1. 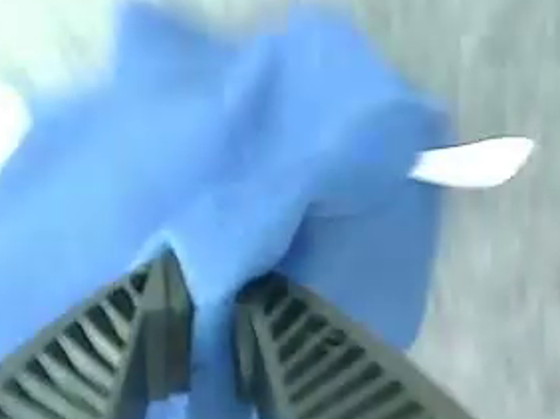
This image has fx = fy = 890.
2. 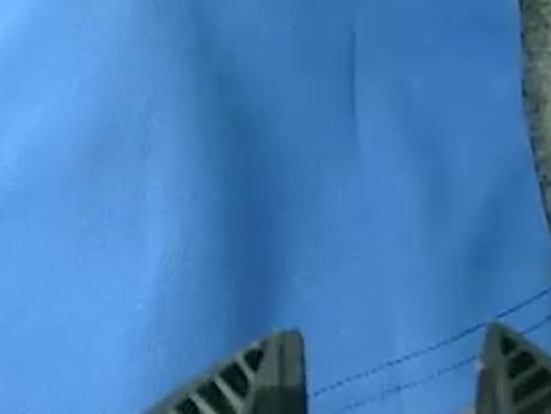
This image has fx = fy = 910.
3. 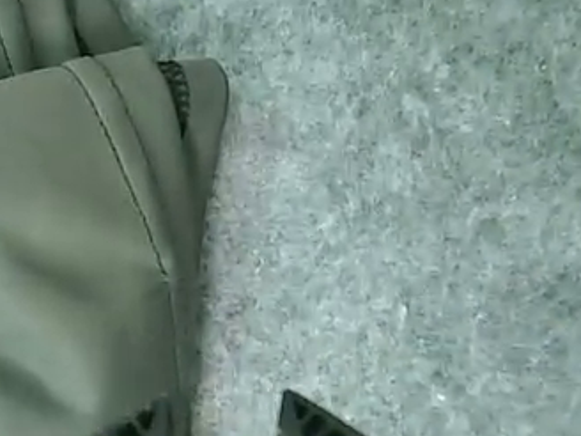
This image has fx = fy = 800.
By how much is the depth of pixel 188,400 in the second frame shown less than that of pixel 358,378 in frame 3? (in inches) 4.8 in
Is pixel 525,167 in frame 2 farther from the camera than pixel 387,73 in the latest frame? yep
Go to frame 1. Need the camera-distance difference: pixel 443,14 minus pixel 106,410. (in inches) 7.7 in
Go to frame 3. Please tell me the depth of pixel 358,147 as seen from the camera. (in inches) 9.0 in
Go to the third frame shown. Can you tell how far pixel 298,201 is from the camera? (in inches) 9.1 in
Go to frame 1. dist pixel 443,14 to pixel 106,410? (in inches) 8.9 in
